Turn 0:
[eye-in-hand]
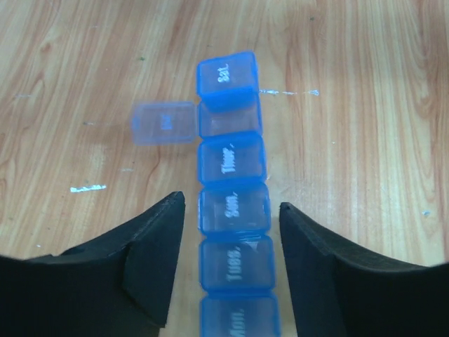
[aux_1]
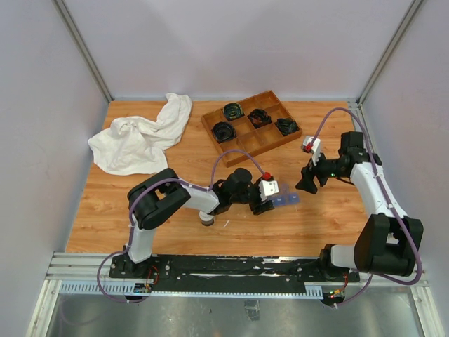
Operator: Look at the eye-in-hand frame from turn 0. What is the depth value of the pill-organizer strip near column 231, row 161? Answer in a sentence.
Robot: The pill-organizer strip near column 231, row 161 sits about 15.8 centimetres away.
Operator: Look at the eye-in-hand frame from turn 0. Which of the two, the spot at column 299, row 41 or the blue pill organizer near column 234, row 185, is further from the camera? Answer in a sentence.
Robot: That's the spot at column 299, row 41.
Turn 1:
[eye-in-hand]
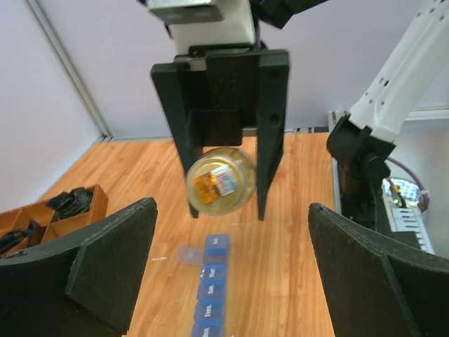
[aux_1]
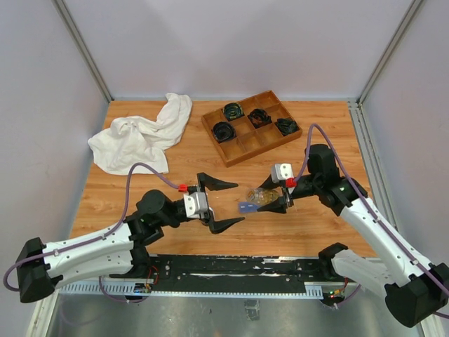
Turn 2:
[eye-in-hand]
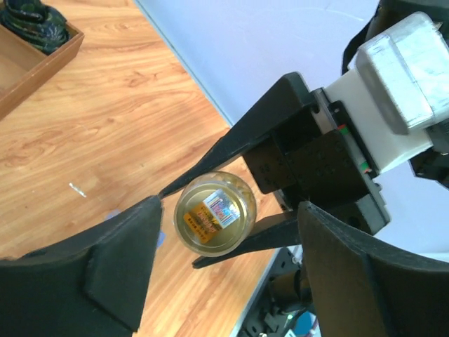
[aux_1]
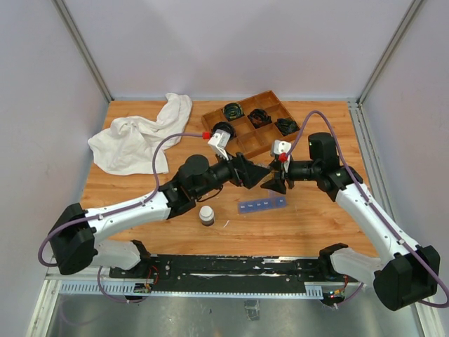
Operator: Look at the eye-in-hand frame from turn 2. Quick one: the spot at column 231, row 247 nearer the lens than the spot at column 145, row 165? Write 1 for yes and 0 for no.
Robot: 1
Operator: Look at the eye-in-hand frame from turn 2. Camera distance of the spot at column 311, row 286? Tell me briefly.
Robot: 12.4 centimetres from the camera.
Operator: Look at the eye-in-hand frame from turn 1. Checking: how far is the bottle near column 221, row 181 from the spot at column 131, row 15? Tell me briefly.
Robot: Best guess: 68.7 centimetres.
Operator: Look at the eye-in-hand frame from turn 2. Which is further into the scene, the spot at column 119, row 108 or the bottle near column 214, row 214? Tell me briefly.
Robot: The spot at column 119, row 108, I'd say.
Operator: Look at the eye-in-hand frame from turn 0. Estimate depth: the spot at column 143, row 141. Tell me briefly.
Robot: Close to 19.4 centimetres.
